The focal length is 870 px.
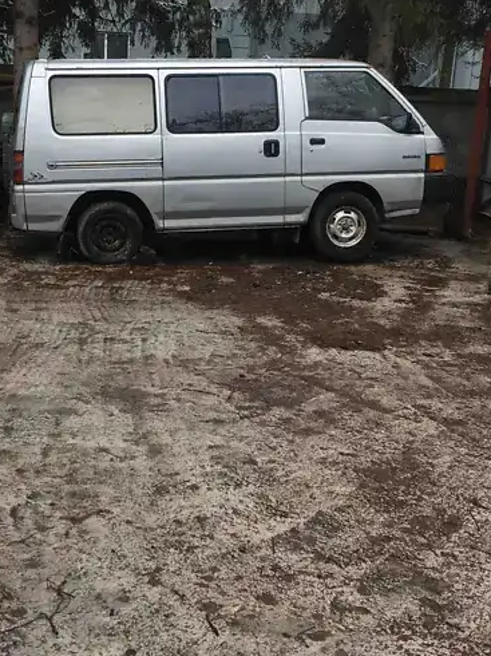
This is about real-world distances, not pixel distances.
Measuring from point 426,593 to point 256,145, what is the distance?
5.82 metres

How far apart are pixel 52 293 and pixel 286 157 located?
8.83 feet

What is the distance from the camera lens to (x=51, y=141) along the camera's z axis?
807cm

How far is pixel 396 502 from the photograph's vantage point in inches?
161

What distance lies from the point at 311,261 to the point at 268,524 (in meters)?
5.56

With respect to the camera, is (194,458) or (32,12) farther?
(32,12)

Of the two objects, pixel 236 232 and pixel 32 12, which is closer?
pixel 236 232

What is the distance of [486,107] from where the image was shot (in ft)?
34.9

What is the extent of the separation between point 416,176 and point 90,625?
265 inches

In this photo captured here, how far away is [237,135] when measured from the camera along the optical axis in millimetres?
8459

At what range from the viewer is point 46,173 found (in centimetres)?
812

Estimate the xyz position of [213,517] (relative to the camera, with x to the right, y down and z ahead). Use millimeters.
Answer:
(-144, 836, 3878)

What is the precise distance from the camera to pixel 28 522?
12.4 ft

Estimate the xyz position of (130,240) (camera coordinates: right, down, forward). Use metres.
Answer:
(-1.15, -0.88, 8.63)

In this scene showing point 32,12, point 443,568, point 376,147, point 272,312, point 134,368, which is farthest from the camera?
point 32,12

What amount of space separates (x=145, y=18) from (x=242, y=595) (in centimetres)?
1036

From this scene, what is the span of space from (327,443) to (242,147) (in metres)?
4.47

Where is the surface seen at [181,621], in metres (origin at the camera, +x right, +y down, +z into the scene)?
(-0.23, 1.05, 3.15)

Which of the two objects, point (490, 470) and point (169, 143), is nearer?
point (490, 470)

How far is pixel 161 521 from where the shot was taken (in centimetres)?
383

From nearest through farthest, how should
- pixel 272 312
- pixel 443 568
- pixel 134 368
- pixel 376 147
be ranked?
pixel 443 568 < pixel 134 368 < pixel 272 312 < pixel 376 147

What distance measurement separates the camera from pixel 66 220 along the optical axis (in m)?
8.43

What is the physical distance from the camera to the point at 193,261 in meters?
9.05
